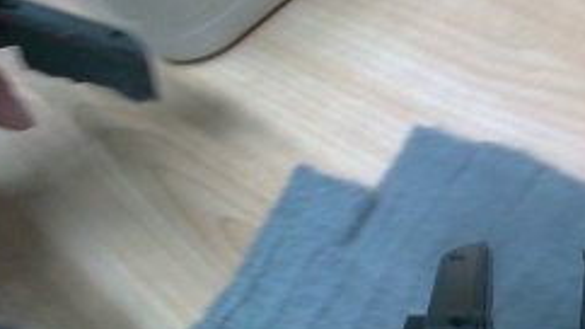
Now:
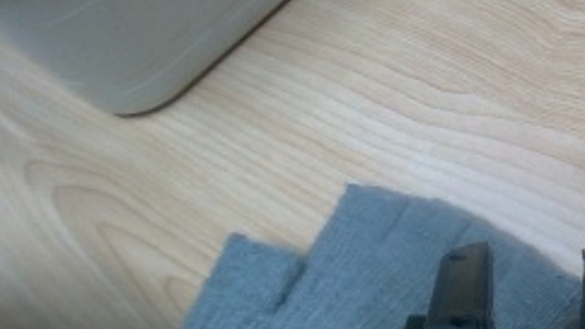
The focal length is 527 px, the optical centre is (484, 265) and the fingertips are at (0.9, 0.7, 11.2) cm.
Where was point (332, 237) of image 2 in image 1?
[402, 176]
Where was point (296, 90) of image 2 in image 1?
[351, 43]
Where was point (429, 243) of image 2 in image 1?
[503, 184]
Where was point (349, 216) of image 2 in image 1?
[418, 156]
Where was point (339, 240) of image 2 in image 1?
[410, 179]
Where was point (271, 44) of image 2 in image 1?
out of view
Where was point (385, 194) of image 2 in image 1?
[455, 137]
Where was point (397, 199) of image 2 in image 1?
[467, 142]
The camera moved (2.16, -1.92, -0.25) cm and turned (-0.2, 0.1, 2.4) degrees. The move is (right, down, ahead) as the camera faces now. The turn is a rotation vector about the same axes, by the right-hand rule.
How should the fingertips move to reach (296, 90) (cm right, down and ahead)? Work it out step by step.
Same point in image 1: (351, 43)
Lens distortion: small
Corrected for the turn = (351, 43) rotated by (0.2, -0.1, -2.4) degrees = (341, 47)
Disparity in x = 341 - 296 = 45 px
Pixels from centre = 341 - 484 = -143 px
Depth = (focal length * move right - pixels from centre * move ahead) / disparity = (527 * 2.16 - (-143) * (-0.25)) / 45 = (1138.32 - 35.75) / 45 = 1102.57 / 45 = 24.5 cm
Right of the camera = (x - centre x) * depth / focal length = (296 - 484) * 24.5 / 527 = -8.7 cm
Down from the camera = (y - centre y) * depth / focal length = (90 - 265) * 24.5 / 527 = -8.1 cm
From the fingertips = (right, down, depth) - fingertips = (-8.7, -8.1, 24.5) - (0.9, 0.7, 11.2) = (-9.6, -8.8, 13.3) cm
Would closing now pinch that exact spot? no
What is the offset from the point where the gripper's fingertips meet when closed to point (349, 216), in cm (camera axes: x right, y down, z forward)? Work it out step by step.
Same point in image 1: (418, 156)
Lens distortion: small
Corrected for the turn = (418, 156) rotated by (0.2, -0.1, -2.4) degrees = (412, 157)
Disparity in x = 412 - 349 = 63 px
Pixels from centre = 412 - 484 = -72 px
Depth = (focal length * move right - pixels from centre * move ahead) / disparity = (527 * 2.16 - (-72) * (-0.25)) / 63 = (1138.32 - 18) / 63 = 1120.32 / 63 = 17.8 cm
Right of the camera = (x - centre x) * depth / focal length = (349 - 484) * 17.8 / 527 = -4.6 cm
Down from the camera = (y - centre y) * depth / focal length = (216 - 265) * 17.8 / 527 = -1.7 cm
From the fingertips = (right, down, depth) - fingertips = (-4.6, -1.7, 17.8) - (0.9, 0.7, 11.2) = (-5.5, -2.4, 6.6) cm
Would closing now pinch that exact spot? no
